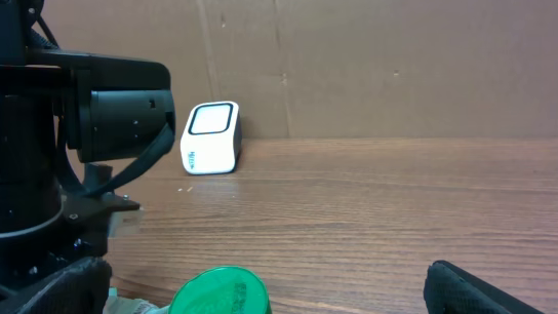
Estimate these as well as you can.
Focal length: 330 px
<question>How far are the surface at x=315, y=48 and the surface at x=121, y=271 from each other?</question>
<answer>Roughly 44.1 centimeters.</answer>
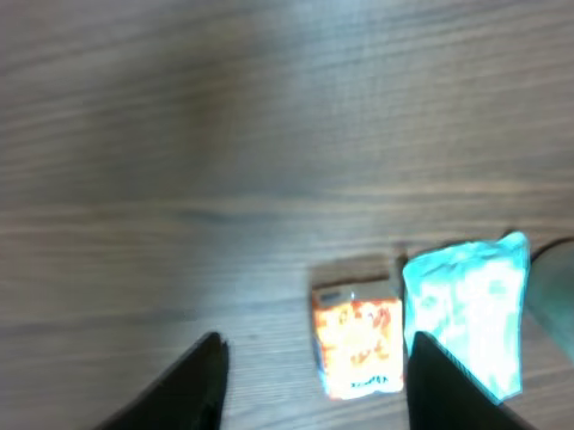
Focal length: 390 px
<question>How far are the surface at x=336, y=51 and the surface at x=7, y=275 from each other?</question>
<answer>Roughly 21.9 centimeters.</answer>
